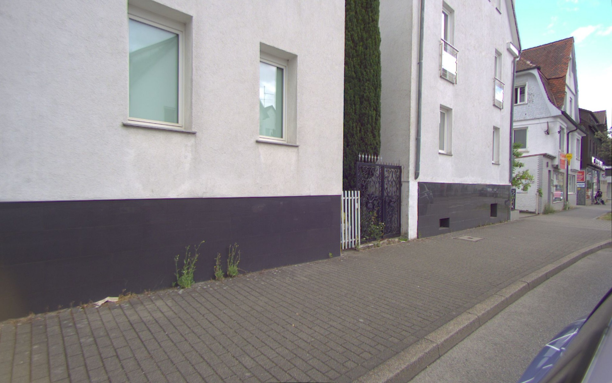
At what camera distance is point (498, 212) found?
12.8 metres

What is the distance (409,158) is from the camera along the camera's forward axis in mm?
8161

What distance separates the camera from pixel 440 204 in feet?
30.4

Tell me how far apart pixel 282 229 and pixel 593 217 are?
19.4 metres

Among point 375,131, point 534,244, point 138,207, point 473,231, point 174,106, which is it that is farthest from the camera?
point 473,231

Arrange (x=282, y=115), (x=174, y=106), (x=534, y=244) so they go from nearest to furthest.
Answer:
(x=174, y=106)
(x=282, y=115)
(x=534, y=244)

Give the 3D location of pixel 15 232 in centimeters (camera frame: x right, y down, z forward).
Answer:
(-275, 41, 304)

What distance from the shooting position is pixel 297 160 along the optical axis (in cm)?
544

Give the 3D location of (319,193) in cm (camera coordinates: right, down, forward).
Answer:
(33, 9, 581)

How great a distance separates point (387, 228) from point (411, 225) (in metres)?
0.64

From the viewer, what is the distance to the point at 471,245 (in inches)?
296

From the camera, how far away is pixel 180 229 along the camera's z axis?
4087 millimetres

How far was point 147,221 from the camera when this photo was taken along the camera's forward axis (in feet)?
12.5

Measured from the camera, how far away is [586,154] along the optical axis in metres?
31.2

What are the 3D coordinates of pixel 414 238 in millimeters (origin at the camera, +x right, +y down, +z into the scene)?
(2914, 1262, 8172)

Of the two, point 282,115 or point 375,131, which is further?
point 375,131

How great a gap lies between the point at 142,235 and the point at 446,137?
8.97 meters

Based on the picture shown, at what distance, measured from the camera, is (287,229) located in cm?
526

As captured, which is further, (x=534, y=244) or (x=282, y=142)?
(x=534, y=244)

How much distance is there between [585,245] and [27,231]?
1104 centimetres

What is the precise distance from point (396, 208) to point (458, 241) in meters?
1.71

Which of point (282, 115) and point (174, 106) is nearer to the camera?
point (174, 106)

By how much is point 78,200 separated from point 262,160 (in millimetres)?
2443
